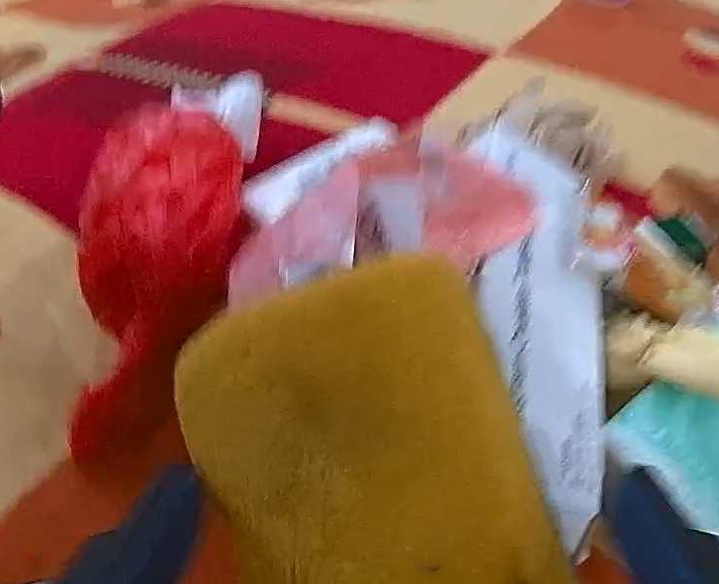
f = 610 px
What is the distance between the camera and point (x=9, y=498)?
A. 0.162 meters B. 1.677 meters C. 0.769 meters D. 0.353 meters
A
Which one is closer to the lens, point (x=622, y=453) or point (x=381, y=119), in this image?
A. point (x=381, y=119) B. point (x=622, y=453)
B
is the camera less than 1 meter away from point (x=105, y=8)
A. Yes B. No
A
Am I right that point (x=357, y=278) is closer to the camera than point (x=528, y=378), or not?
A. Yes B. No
A
